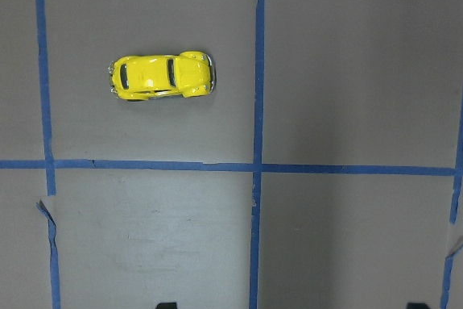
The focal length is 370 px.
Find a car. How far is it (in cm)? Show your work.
Location: (138, 77)
Edges: (109, 80), (214, 72)
Size in pixels = √((214 − 109)² + (80 − 72)²) = 105 px
True size ≈ 11.4 cm
Depth = focal length × true size / size in pixels = 370 × 11.4 / 105 = 40.2 cm
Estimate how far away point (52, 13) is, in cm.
40.8
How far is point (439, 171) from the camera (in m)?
0.447
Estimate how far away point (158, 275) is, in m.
0.457
